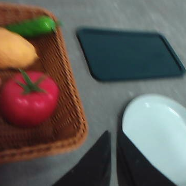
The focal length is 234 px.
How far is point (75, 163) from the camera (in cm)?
36.2
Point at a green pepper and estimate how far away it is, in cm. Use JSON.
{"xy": [33, 26], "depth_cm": 41.7}
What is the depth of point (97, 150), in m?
0.098
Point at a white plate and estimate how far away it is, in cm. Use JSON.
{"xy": [172, 138], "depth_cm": 46.4}
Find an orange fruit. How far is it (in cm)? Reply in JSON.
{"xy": [2, 48], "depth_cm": 36.0}
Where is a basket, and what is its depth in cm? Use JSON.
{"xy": [69, 132], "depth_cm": 34.0}
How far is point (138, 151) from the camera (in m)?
0.098
